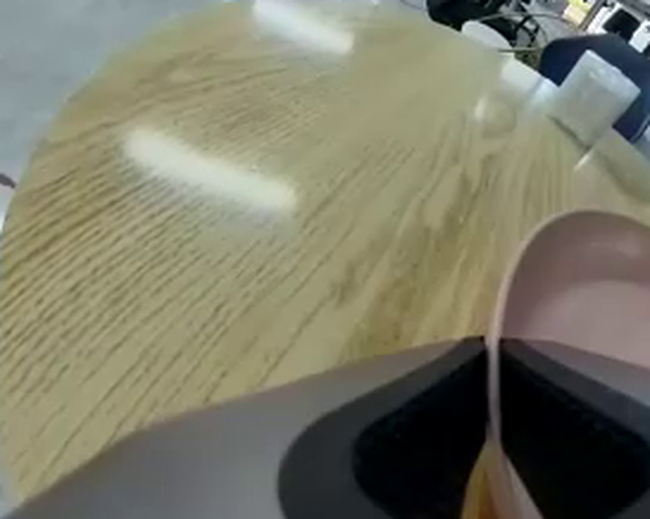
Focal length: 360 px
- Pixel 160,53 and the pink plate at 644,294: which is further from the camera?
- pixel 160,53
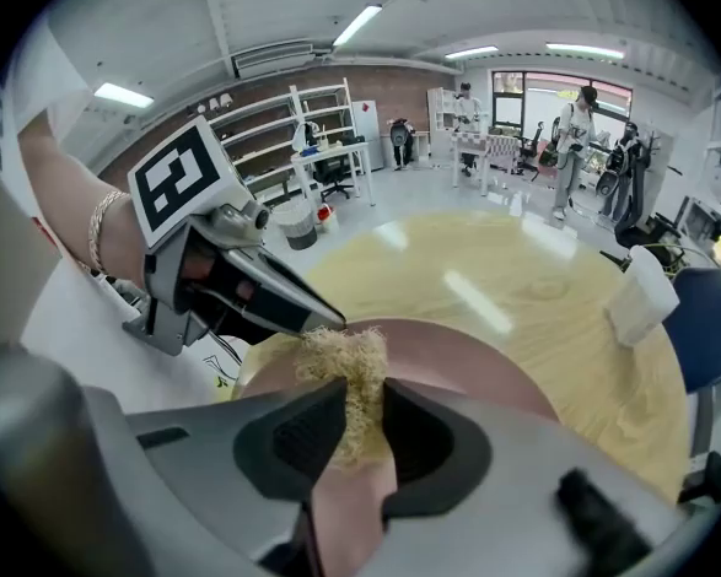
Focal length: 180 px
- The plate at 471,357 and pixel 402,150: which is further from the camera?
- pixel 402,150
